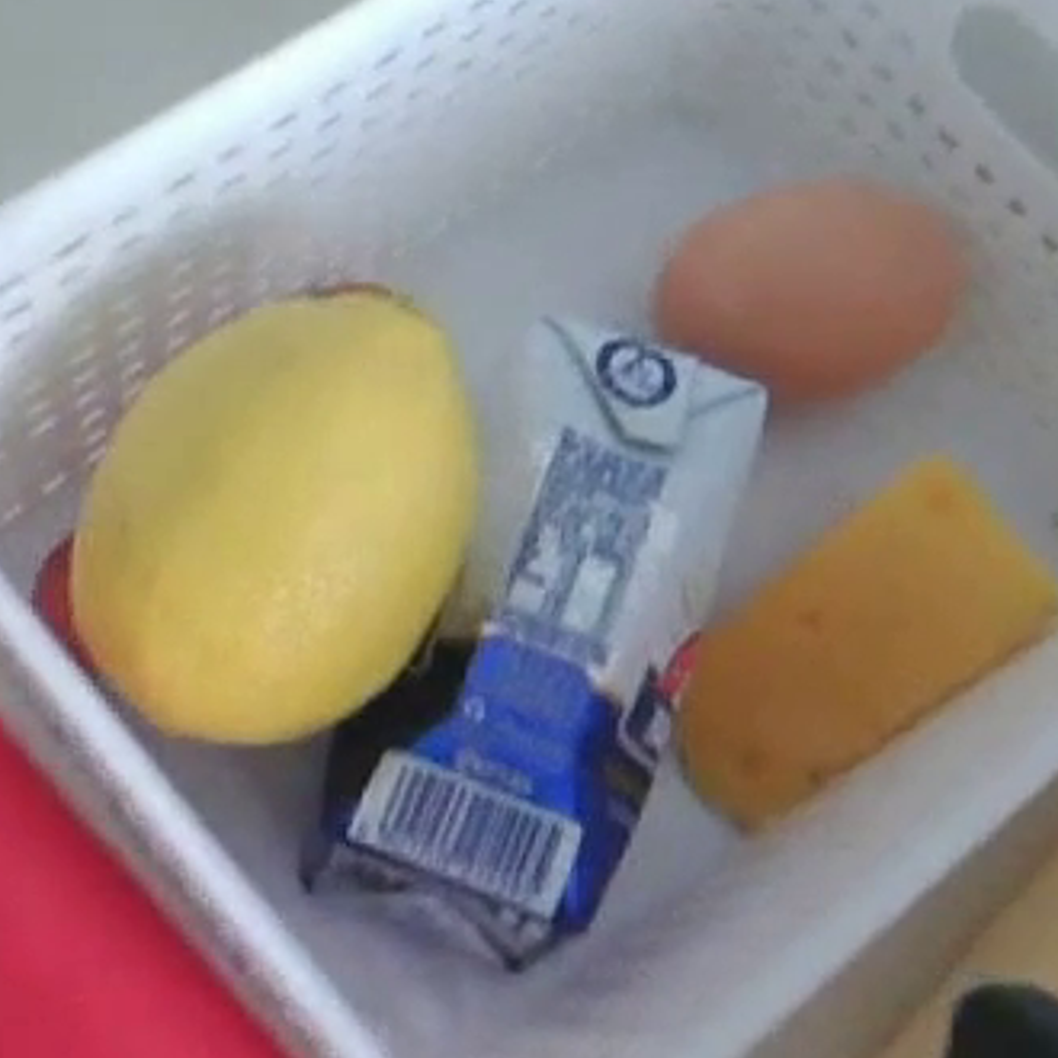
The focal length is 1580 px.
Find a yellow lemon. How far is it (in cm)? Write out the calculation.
Location: (280, 508)
Opposite edges: (172, 731), (390, 295)
Apparent size = sqrt((390 - 172)^2 + (731 - 295)^2) = 487 px
Physical size: about 7.1 cm
Depth = focal length * physical size / apparent size = 1580 * 7.1 / 487 = 23.0 cm
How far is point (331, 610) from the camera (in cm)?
21.8
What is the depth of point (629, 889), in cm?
28.5
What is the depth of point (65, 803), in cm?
26.7
